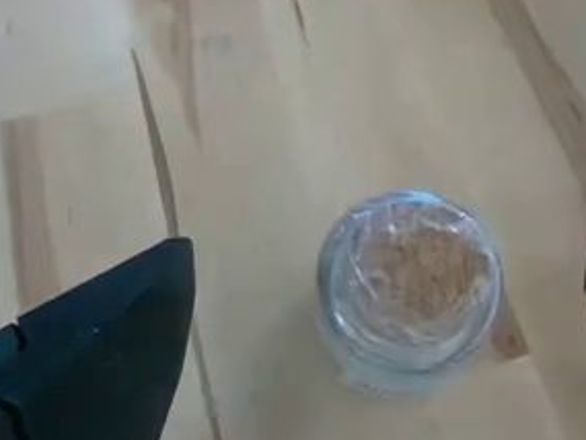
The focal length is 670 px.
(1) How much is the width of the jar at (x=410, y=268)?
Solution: 4 cm
